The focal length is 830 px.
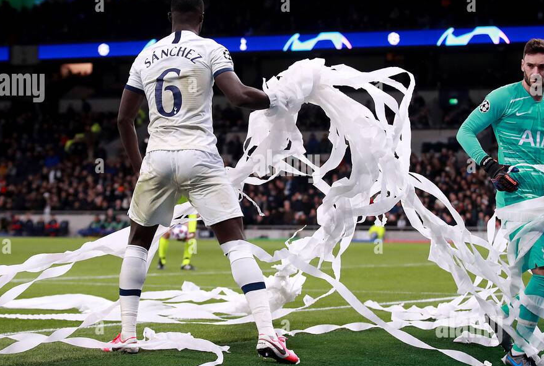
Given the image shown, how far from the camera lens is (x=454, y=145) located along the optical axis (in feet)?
97.1

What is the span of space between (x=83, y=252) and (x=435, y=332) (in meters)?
2.85

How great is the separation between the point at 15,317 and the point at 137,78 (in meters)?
3.17

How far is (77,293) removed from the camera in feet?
32.2

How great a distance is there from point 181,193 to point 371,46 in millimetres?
24463

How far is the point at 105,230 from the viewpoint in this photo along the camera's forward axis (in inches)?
1130

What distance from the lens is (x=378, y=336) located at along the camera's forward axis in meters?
6.39

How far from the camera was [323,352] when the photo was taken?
5583 millimetres

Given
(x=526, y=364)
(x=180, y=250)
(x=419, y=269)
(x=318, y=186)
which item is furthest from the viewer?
(x=180, y=250)

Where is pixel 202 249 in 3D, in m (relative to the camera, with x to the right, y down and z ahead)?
(-1.75, 1.67, 20.98)

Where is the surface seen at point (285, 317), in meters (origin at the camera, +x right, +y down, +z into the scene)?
(0.13, 1.25, 7.63)

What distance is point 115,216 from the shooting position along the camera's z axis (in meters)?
29.1

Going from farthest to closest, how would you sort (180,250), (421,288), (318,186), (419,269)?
(180,250) → (419,269) → (421,288) → (318,186)

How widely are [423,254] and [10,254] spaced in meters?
9.36

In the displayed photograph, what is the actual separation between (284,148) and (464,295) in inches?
67.5

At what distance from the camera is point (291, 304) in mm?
8745

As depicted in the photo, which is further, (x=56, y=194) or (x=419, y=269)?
(x=56, y=194)

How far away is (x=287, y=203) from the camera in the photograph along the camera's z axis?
90.9 feet

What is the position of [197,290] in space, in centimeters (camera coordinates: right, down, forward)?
(-77, 111, 861)

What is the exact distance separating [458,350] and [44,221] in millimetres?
26676

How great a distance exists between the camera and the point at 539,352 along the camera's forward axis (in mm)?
5438

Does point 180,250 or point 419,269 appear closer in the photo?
point 419,269

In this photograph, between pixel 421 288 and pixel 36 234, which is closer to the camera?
pixel 421 288
